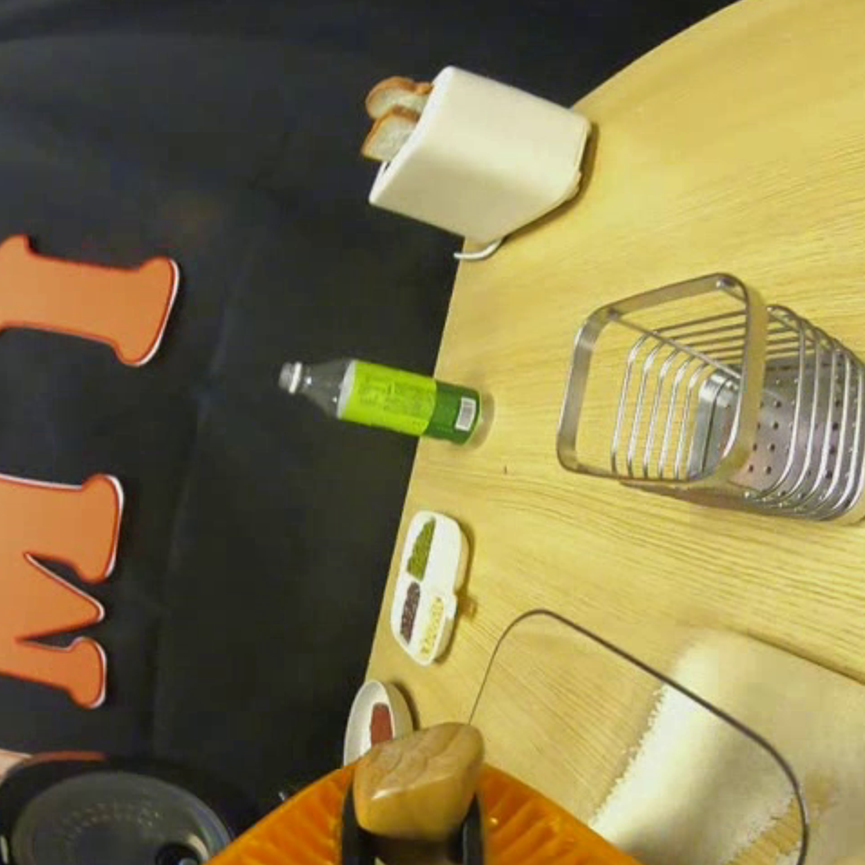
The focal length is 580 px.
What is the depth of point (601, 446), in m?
0.382
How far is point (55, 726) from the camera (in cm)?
72.3
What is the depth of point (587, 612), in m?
0.366
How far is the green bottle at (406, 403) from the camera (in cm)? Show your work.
Real span ≈ 19.6 cm
Opposite edges: (281, 372), (477, 422)
Span in the image = √((477 − 281)² + (422 − 372)²) = 202 px
Distance = focal length × real span / span in the image = 580 × 19.6 / 202 = 56.3 cm
